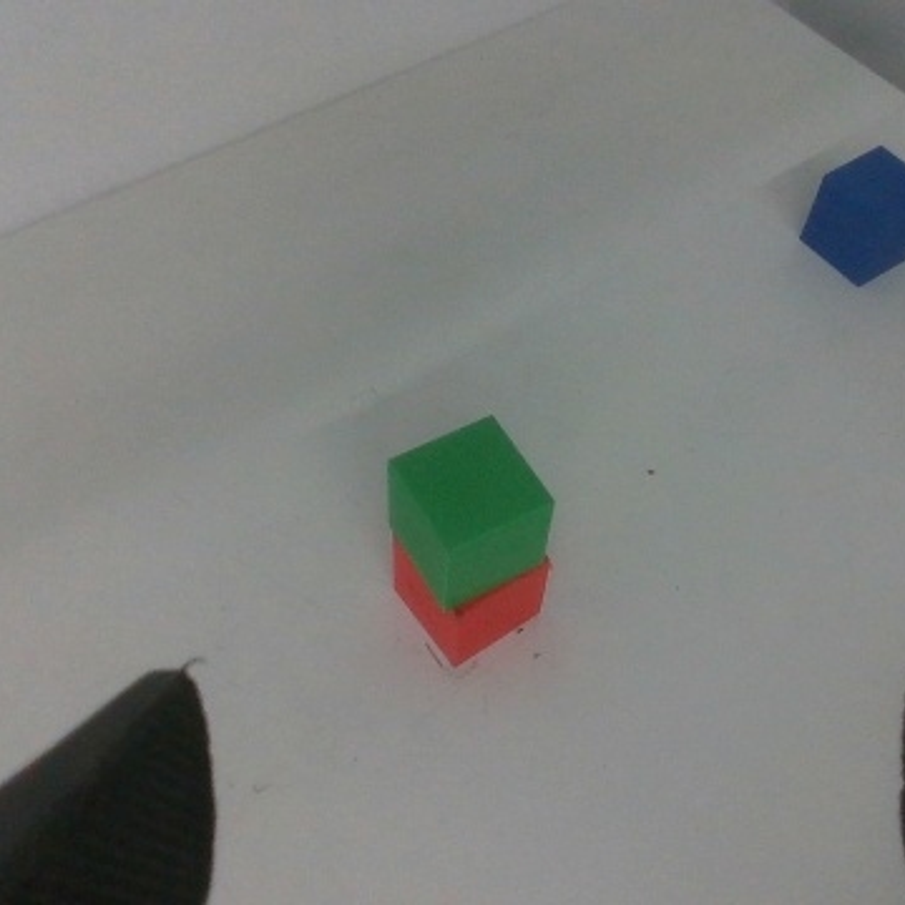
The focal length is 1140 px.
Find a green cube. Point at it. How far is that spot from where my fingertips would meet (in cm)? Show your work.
Where the fingertips would meet: pixel (555, 749), depth ≈ 11.9 cm
Green cube: pixel (471, 501), depth ≈ 45.8 cm
Forward = object depth - fingertip depth = 45.8 - 11.9 = 33.9 cm
Right of the fingertips ≈ -2.2 cm
Down from the fingertips ≈ -1.2 cm
Distance = √(forward² + right² + down²) = √(33.9² + (-2.2)² + (-1.2)²) = 34.0 cm
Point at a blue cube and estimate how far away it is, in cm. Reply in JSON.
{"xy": [878, 199], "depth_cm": 64.3}
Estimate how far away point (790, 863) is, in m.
0.490
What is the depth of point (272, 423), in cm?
61.0
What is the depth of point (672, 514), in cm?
58.9
